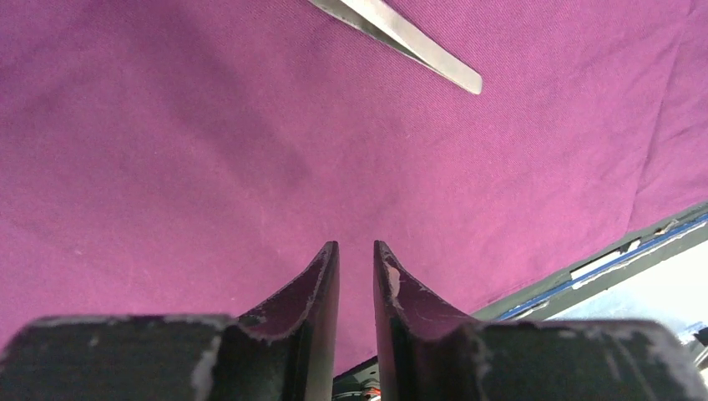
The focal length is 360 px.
From this vantage point, how far off is the tweezers at column 409, row 39? Use cm. Round it. Leave out the unit. -> 14
If the jaws kept going straight ahead, would they pass within 3 centimetres of the tweezers at column 409, row 39? Reply YES or NO. -> NO
